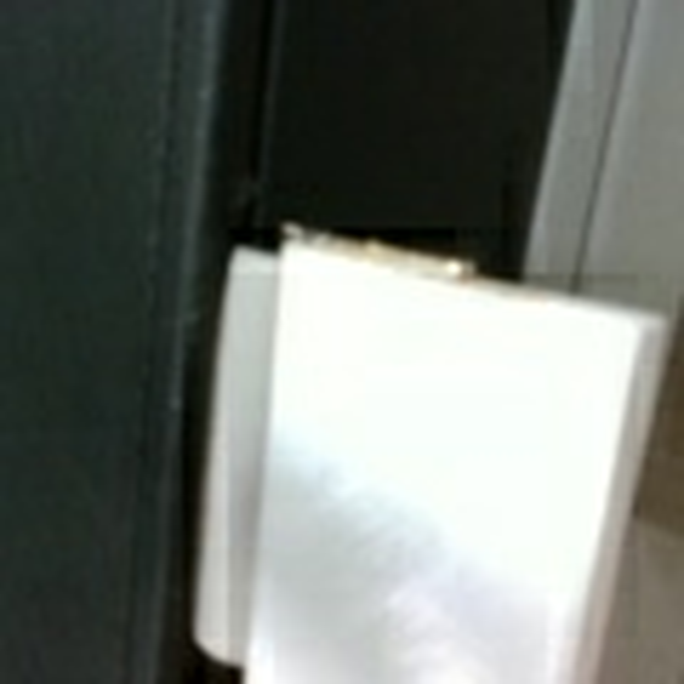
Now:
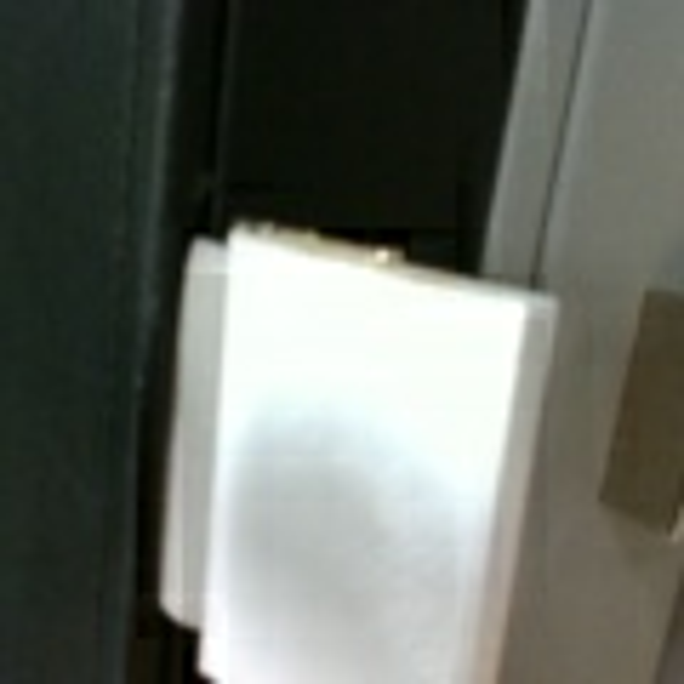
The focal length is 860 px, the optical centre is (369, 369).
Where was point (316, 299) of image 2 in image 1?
[384, 316]
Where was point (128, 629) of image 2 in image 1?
[161, 662]
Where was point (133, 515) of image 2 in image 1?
[168, 542]
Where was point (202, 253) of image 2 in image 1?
[245, 265]
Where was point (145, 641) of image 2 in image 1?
[178, 674]
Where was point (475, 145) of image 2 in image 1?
[521, 145]
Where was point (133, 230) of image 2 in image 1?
[170, 239]
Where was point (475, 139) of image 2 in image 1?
[521, 139]
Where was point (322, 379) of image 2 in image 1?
[390, 402]
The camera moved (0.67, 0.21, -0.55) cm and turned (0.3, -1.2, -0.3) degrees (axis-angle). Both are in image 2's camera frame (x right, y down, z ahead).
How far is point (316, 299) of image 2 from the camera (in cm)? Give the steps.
In image 1: (384, 316)
Lens distortion: small
Without the rotation = (384, 316) rotated by (-0.3, 1.2, 0.3) degrees = (402, 321)
Disparity in x = 402 - 316 = 86 px
Pixels from centre = 402 - 369 = 33 px
Depth = (focal length * move right - pixels from centre * move ahead) / disparity = (860 * 0.67 - 33 * (-0.55)) / 86 = (576.2 - (-18.15)) / 86 = 594.35 / 86 = 6.9 cm
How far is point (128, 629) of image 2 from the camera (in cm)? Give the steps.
In image 1: (161, 662)
Lens distortion: small
Without the rotation = (161, 662) rotated by (-0.3, 1.2, 0.3) degrees = (178, 665)
Disparity in x = 178 - 128 = 50 px
Pixels from centre = 178 - 369 = -191 px
Depth = (focal length * move right - pixels from centre * move ahead) / disparity = (860 * 0.67 - (-191) * (-0.55)) / 50 = (576.2 - 105.05) / 50 = 471.15 / 50 = 9.4 cm
